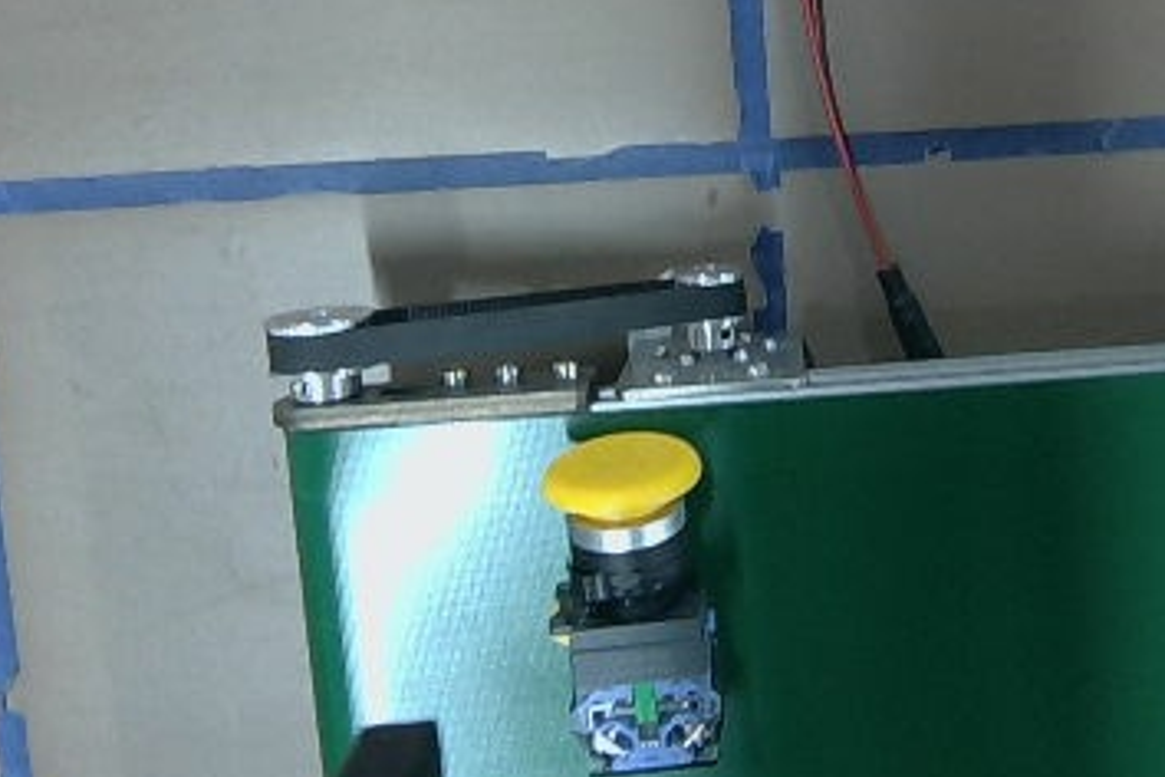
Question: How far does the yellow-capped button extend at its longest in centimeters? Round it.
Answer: 4 cm

